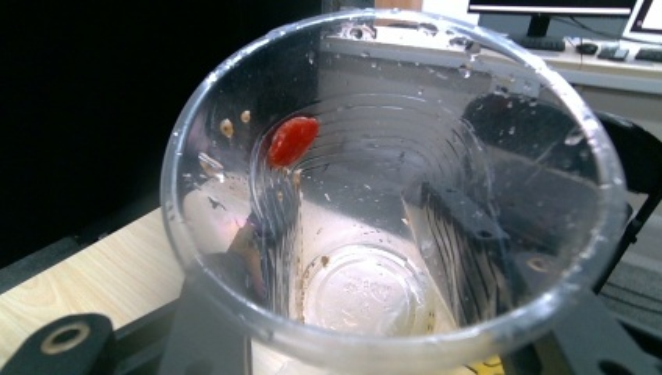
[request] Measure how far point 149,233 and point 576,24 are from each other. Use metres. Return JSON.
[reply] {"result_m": 1.787}
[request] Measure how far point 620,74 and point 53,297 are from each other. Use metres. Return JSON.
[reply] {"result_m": 1.563}
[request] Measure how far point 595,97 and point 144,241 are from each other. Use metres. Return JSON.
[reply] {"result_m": 1.427}
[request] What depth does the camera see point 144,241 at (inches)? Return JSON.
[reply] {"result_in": 20.4}
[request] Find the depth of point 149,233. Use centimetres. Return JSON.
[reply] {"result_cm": 53.2}
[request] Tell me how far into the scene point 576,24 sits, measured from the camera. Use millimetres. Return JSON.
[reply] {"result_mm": 1436}
